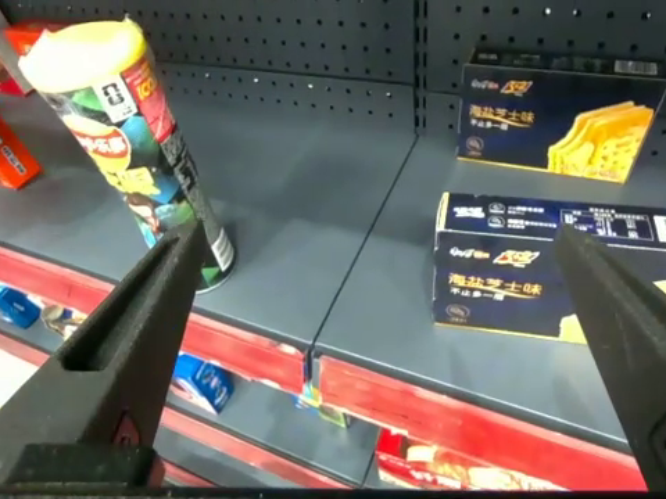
Q: Quick one: depth of the can at (136, 139)?
A: 0.287 m.
Q: For the log: distance between the surface at (644, 115) and the can at (136, 139)?
A: 0.389 m.
Q: Which sits further from the lens, the surface at (365, 185) or the surface at (650, 97)?
A: The surface at (365, 185).
Q: At what distance from the camera does the surface at (644, 115) appear?
A: 0.365 m.
Q: Could you estimate how far the surface at (458, 124) is from the camera?
A: 0.443 m.
Q: How far is the surface at (233, 423) from me, looking through this camera?
A: 0.746 m.
Q: How far is the surface at (483, 448) from the surface at (233, 423)?
A: 0.529 m.
Q: how far apart the surface at (365, 185) and the surface at (650, 97)
A: 0.254 m.
